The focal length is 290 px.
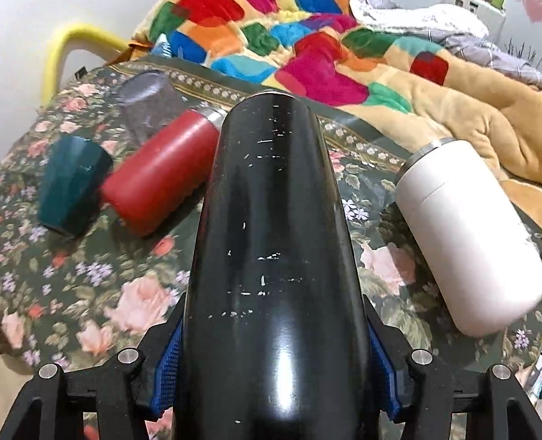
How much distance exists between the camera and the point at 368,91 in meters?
0.485

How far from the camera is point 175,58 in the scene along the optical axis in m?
0.477

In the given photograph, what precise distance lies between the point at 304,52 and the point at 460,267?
469 mm

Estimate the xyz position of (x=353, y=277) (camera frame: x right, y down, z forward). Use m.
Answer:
(0.026, 0.018, 0.086)

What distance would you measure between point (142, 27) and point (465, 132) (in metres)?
0.848

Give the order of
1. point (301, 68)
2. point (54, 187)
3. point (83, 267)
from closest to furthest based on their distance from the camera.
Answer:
point (54, 187) < point (83, 267) < point (301, 68)

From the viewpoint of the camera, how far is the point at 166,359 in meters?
0.073

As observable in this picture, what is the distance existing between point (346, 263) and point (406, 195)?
0.467 feet

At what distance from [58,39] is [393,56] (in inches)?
49.44

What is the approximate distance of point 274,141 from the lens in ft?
0.371

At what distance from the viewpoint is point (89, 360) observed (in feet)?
0.622

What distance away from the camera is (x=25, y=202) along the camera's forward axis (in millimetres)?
334

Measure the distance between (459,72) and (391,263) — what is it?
1.683 feet

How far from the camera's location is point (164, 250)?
236mm

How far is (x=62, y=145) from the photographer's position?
22.1 centimetres

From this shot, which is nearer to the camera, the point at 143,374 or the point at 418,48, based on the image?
the point at 143,374

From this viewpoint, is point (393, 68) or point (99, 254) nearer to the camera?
point (99, 254)

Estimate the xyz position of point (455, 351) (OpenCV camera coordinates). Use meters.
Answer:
(0.149, 0.105, 0.181)

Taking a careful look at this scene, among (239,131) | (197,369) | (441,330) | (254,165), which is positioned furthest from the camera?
(441,330)

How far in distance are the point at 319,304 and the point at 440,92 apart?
561mm

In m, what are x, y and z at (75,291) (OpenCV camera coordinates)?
(-0.184, 0.065, 0.221)

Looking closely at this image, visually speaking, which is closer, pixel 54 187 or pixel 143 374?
pixel 143 374

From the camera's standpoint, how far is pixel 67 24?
31.80 inches
